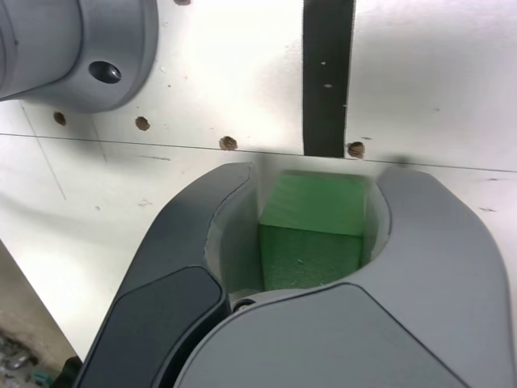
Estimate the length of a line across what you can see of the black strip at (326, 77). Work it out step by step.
Actual size: about 2.0 cm
Endpoints: (302, 76), (348, 79)
Apparent size = sqrt((348 - 302)^2 + (79 - 76)^2) = 46 px
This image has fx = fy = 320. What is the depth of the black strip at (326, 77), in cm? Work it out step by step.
Distance = focal length * actual size / apparent size = 320 * 2.0 / 46 = 13.9 cm
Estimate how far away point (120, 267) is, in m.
0.260
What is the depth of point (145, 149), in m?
0.185
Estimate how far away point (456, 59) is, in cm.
11.9
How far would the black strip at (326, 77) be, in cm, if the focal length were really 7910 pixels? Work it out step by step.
Distance = focal length * actual size / apparent size = 7910 * 2.0 / 46 = 343.9 cm
